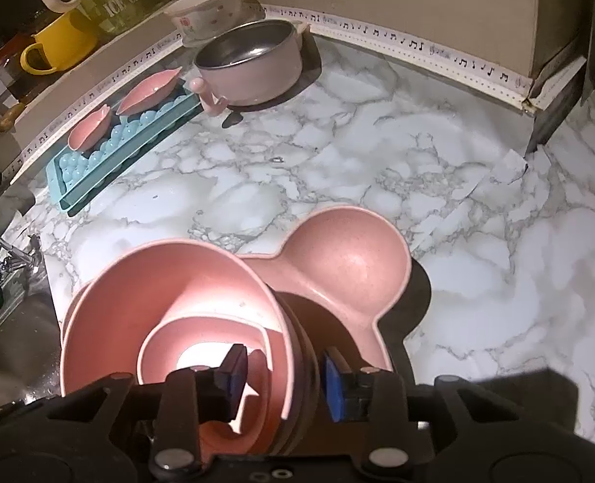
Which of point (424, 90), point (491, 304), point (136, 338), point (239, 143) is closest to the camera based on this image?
point (136, 338)

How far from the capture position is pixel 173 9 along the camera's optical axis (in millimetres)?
412

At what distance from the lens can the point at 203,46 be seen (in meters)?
0.415

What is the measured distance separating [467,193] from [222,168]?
243mm

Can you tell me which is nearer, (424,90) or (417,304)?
(417,304)

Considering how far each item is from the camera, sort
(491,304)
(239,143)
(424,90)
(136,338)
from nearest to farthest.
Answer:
1. (136,338)
2. (491,304)
3. (424,90)
4. (239,143)

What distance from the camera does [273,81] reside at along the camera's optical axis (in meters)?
0.387

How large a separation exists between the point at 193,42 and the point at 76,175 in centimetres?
24.7

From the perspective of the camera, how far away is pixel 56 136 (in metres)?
0.455

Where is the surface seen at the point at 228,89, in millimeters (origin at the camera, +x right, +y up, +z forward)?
(-77, 175, 386)

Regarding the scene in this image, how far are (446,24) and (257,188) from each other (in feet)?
0.790

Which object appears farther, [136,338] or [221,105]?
[221,105]

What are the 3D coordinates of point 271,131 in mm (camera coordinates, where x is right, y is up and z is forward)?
(-28, 121, 387)

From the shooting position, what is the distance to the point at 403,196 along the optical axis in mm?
295

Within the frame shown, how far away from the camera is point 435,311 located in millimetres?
235

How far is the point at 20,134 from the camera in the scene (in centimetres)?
41.9

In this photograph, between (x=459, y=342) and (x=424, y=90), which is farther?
(x=424, y=90)

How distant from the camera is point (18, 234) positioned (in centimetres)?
44.3

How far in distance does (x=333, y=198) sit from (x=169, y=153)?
0.227m

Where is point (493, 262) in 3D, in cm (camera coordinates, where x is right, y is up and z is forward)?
(14.6, -1.3, 24.3)

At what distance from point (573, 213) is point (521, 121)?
0.090 metres

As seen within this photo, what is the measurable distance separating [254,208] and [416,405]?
0.872ft

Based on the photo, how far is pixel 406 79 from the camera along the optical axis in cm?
34.3
